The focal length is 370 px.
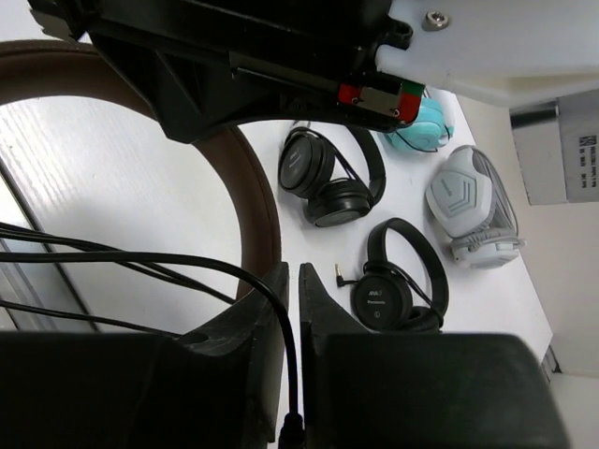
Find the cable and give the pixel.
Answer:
(215,267)

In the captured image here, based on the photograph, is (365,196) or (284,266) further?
(365,196)

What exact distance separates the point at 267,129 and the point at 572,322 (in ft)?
2.389

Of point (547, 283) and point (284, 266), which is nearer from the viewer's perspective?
point (284, 266)

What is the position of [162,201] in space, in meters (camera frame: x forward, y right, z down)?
(0.333, -0.132, -0.018)

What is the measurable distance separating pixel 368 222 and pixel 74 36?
0.426 metres

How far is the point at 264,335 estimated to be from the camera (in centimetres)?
7.7

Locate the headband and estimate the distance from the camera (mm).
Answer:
[257, 200], 168 mm

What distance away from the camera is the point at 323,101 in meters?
0.094

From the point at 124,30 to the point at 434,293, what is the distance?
0.505 meters

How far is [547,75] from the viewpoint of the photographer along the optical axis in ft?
0.241

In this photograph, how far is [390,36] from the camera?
7.6 cm

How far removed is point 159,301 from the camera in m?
0.316

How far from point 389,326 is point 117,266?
0.936 ft

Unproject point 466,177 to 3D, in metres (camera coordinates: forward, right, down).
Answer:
(0.524, 0.227, -0.064)

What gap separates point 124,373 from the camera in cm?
3.1

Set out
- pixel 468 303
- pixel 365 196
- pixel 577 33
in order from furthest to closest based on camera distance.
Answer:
pixel 468 303 → pixel 365 196 → pixel 577 33

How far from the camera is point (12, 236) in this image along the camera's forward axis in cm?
26.1

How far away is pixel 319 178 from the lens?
1.223 ft
